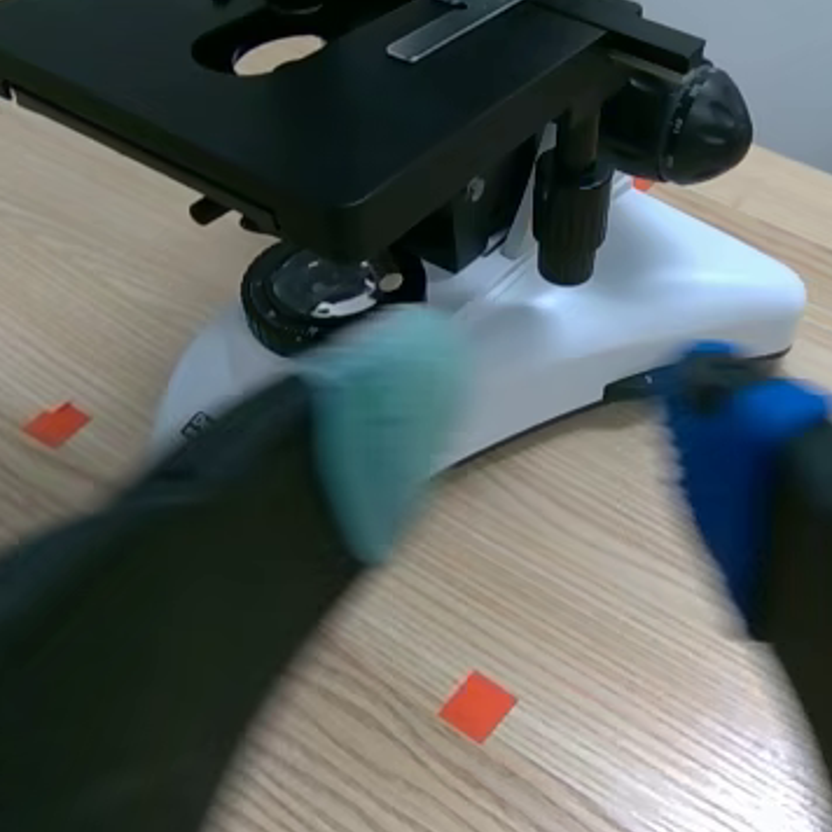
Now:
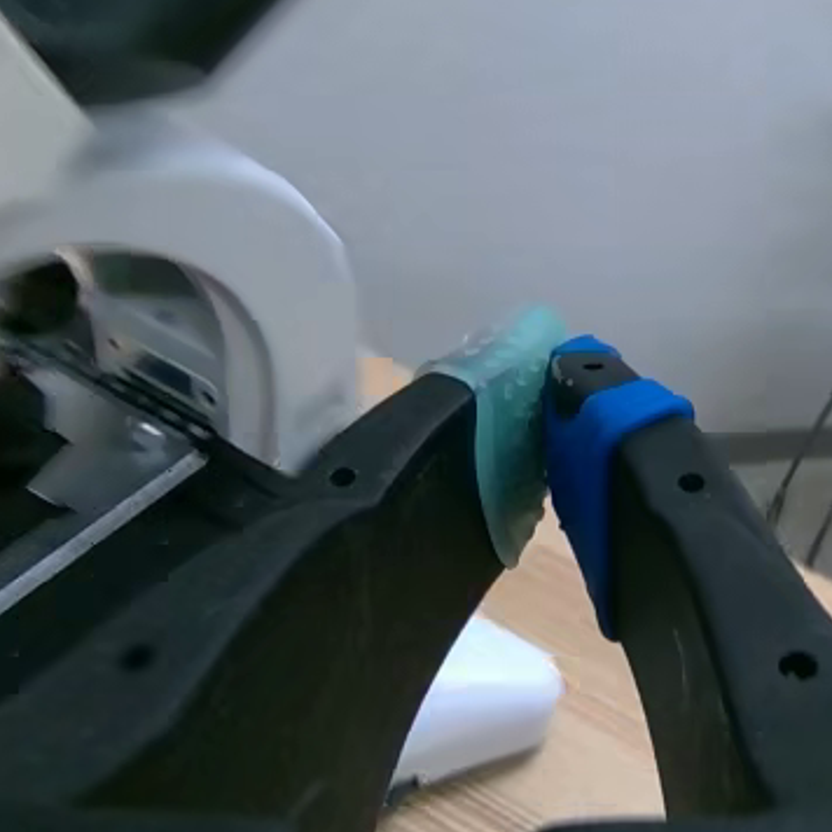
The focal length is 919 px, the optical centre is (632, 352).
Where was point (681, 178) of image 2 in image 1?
out of view
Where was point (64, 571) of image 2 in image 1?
[473, 35]
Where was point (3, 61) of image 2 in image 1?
out of view
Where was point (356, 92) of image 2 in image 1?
out of view
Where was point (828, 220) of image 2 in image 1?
out of view
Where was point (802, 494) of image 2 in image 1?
out of view
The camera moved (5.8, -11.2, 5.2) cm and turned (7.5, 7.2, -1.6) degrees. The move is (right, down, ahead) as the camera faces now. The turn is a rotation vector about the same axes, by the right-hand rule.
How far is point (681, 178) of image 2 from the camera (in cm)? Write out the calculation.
Match in image 1: out of view, so can't triangulate
Depth by eye ≈ 135.5 cm
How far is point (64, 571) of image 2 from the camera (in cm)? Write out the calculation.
Match in image 1: (473, 35)
Lens distortion: too large to triangulate
Depth by eye ≈ 21.7 cm
